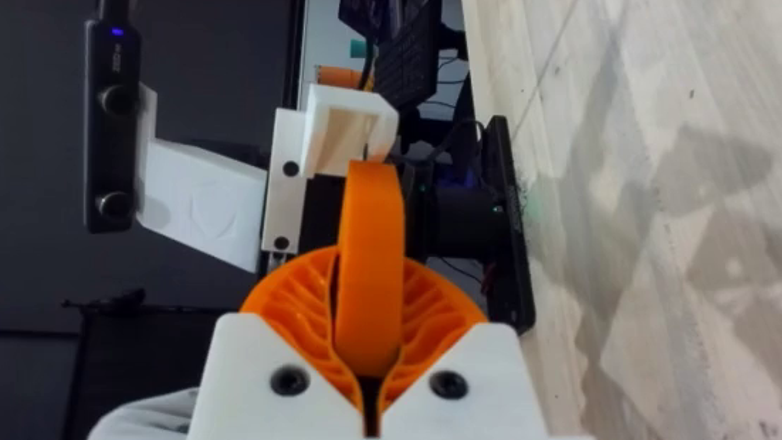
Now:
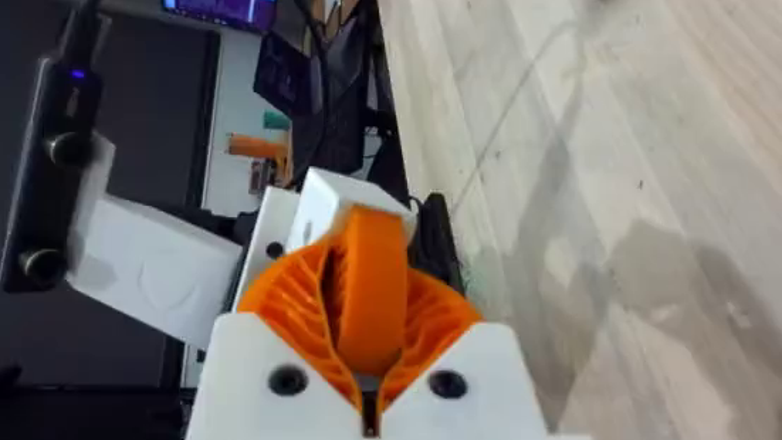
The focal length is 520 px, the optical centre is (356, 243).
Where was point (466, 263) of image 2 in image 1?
[523, 187]
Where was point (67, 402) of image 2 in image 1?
[182, 322]
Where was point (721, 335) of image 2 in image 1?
[757, 254]
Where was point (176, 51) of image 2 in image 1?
out of view
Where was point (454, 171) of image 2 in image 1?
[517, 91]
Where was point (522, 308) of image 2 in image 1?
[573, 229]
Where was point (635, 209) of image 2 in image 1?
[683, 121]
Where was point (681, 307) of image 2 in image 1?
[721, 225]
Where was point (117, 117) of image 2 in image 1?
[212, 56]
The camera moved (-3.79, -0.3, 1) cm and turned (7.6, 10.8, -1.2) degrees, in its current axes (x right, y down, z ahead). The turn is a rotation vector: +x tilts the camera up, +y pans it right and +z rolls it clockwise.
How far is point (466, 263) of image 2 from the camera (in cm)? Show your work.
Match in image 1: (523, 187)
Lens distortion: small
With the camera's turn undone = (523, 187) rotated by (-7.6, -10.8, 1.2) degrees = (420, 260)
Parallax in x = 420 - 466 = -46 px
Pixels from centre = 420 - 356 = 64 px
Depth = (focal length * move right - pixels from centre * move ahead) / parallax = (520 * (-3.79) - 64 * 1) / (-46) = (-1970.8 - 64) / (-46) = -2034.8 / (-46) = 44.2 cm
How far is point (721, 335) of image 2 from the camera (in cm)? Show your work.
Match in image 1: (757, 254)
Lens distortion: small
With the camera's turn undone = (757, 254) rotated by (-7.6, -10.8, 1.2) degrees = (622, 325)
Parallax in x = 622 - 721 = -99 px
Pixels from centre = 622 - 356 = 266 px
Depth = (focal length * move right - pixels from centre * move ahead) / parallax = (520 * (-3.79) - 266 * 1) / (-99) = (-1970.8 - 266) / (-99) = -2236.8 / (-99) = 22.6 cm
